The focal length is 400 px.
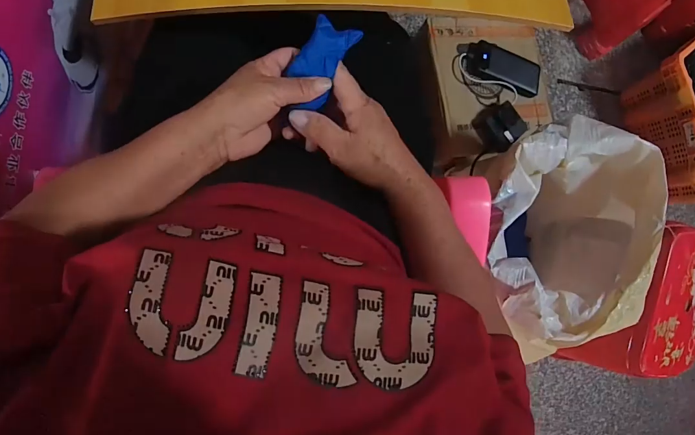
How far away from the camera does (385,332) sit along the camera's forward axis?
8.15 inches

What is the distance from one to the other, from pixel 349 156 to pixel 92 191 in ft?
0.656

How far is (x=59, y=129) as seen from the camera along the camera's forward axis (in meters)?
0.461

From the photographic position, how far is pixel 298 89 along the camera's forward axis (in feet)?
0.981

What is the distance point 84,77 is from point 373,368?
60.4cm

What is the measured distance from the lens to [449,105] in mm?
747

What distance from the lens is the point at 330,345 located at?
197 millimetres

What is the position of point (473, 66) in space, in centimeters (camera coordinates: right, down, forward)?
(27.2, -29.0, 75.1)

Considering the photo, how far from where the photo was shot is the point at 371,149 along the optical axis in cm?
30.9

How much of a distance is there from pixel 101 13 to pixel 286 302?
39.3 centimetres

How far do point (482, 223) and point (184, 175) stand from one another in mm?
282

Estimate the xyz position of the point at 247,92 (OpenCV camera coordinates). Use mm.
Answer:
(-74, -94, 284)

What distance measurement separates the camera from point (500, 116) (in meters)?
0.703

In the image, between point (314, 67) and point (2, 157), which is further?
point (2, 157)

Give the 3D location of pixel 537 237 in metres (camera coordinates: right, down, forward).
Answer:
(0.455, 0.062, 0.871)

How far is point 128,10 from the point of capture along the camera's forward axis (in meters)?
0.350

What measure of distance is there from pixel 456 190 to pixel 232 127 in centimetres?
22.5

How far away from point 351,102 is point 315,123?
35mm

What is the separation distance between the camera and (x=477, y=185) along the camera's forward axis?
0.391 metres
